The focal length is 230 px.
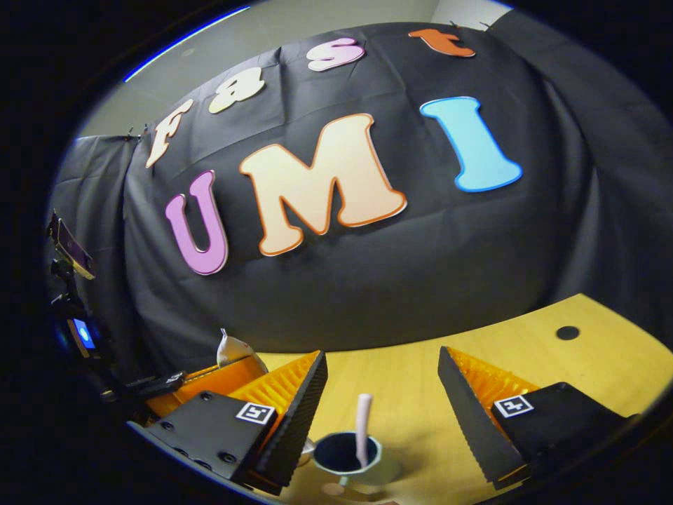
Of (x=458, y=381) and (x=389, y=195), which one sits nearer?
(x=458, y=381)

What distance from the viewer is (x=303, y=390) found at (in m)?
0.09

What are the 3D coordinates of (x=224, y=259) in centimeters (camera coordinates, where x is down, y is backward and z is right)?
(2.0, -57.3, -31.5)

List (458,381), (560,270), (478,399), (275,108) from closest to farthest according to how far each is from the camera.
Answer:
1. (478,399)
2. (458,381)
3. (560,270)
4. (275,108)

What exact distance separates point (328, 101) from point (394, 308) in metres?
0.62

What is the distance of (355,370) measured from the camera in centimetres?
43.3

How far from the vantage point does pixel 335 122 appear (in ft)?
1.53

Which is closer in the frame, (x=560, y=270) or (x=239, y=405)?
(x=239, y=405)

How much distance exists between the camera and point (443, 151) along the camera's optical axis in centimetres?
40.5

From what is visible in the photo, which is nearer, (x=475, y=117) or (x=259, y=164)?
(x=475, y=117)

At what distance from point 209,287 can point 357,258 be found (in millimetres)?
480

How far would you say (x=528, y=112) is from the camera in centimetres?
30.0

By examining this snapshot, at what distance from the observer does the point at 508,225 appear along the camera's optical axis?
0.37 m

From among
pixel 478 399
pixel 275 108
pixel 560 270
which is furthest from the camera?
pixel 275 108

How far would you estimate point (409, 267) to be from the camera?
456 mm

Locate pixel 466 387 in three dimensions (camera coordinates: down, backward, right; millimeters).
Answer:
(77, -78, 60)

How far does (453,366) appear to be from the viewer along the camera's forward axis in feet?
0.34

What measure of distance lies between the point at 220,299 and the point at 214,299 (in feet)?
0.10

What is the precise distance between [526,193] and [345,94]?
53.2 centimetres

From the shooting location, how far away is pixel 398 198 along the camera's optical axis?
0.45 meters

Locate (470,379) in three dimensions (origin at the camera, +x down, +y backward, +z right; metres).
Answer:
(0.077, -0.085, 0.066)

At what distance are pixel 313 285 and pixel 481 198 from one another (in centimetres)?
44.5

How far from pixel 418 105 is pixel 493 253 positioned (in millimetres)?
439
